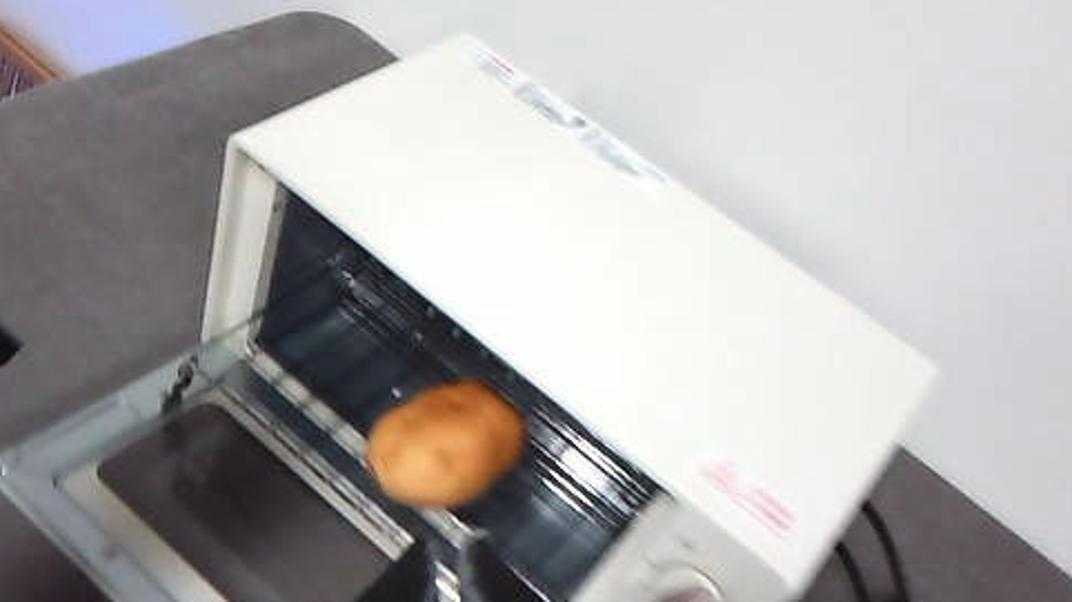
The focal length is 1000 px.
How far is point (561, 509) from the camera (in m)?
0.554
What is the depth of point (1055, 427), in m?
0.733
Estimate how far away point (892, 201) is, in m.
0.721
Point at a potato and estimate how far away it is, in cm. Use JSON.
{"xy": [448, 443], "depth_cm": 51.9}
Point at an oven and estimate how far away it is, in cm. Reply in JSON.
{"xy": [621, 325], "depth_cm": 49.8}
